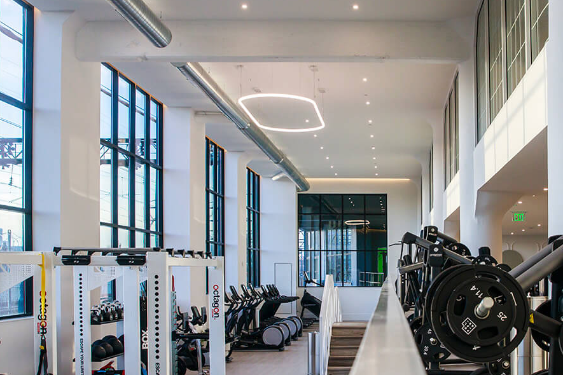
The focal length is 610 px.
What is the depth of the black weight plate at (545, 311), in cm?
389.3
